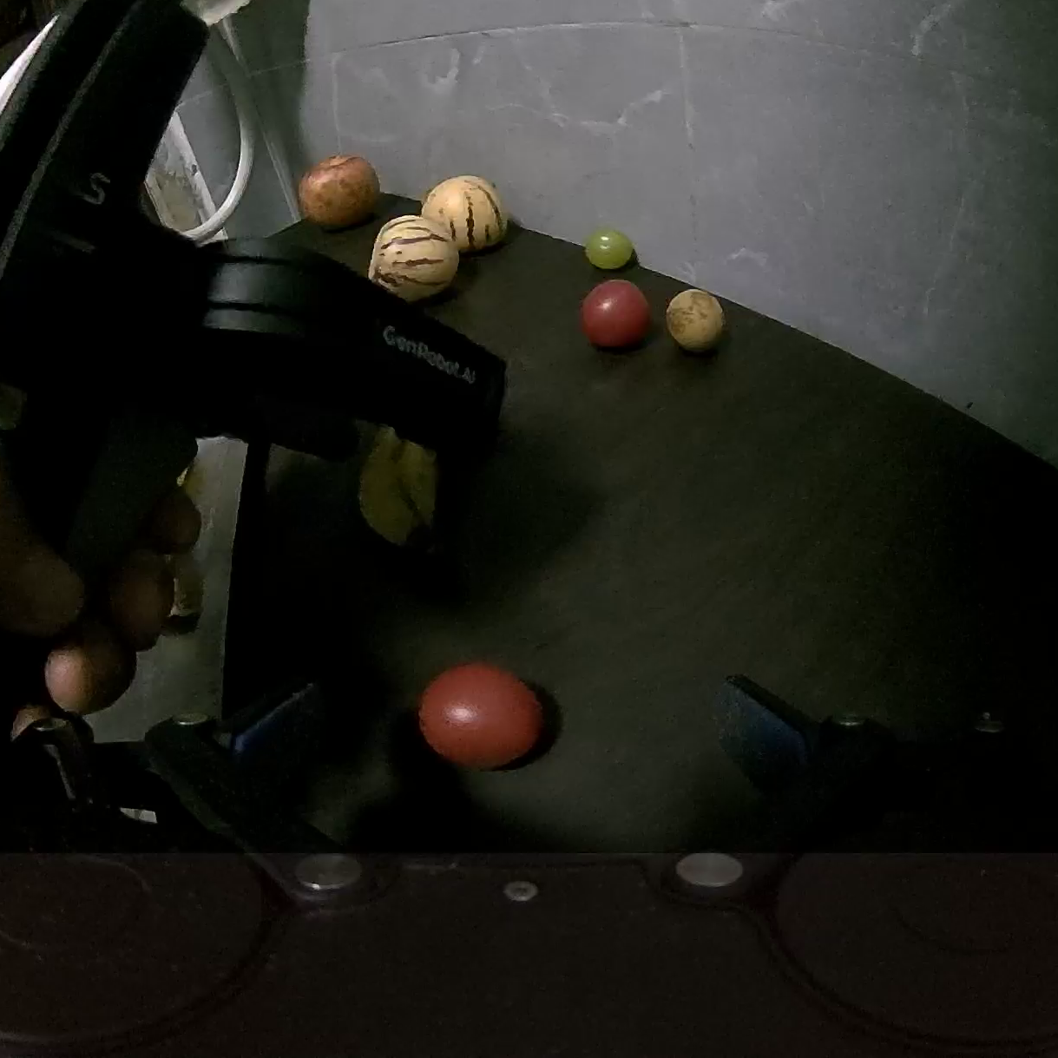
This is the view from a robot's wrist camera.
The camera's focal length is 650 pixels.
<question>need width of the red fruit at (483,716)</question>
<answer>Approximately 0.034 m.</answer>
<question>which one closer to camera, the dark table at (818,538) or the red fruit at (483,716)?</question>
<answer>The red fruit.</answer>
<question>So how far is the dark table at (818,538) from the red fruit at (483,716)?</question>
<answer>Approximately 0.129 m.</answer>
